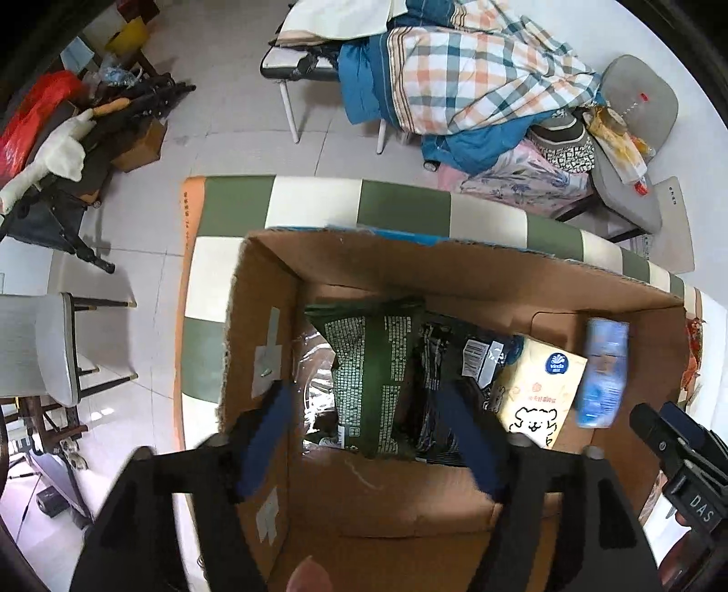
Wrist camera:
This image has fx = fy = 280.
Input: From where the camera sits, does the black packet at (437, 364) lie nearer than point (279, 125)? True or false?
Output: True.
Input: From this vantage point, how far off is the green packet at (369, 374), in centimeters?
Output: 16.4 centimeters.
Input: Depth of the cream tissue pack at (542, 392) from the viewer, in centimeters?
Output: 16.9 centimeters.
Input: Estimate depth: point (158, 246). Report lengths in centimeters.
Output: 93.2 centimeters.
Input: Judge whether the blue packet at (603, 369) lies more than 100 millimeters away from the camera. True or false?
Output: True.
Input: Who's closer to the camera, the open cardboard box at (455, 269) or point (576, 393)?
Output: The open cardboard box at (455, 269).
